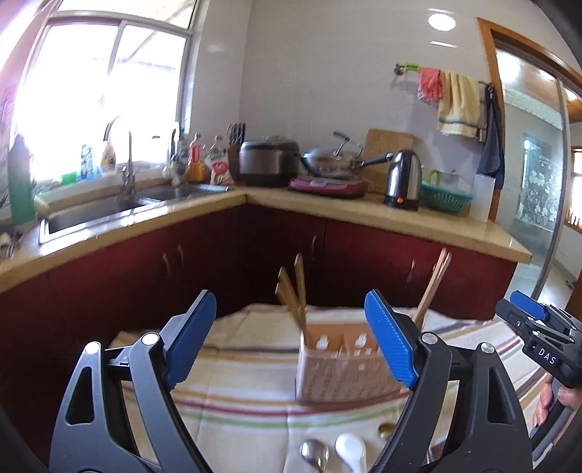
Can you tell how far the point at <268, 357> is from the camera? Approximately 38.0 cm
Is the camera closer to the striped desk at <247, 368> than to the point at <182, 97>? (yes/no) Yes
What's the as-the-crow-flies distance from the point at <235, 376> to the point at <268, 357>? Approximately 8.0 cm
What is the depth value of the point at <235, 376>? Approximately 32.4 cm
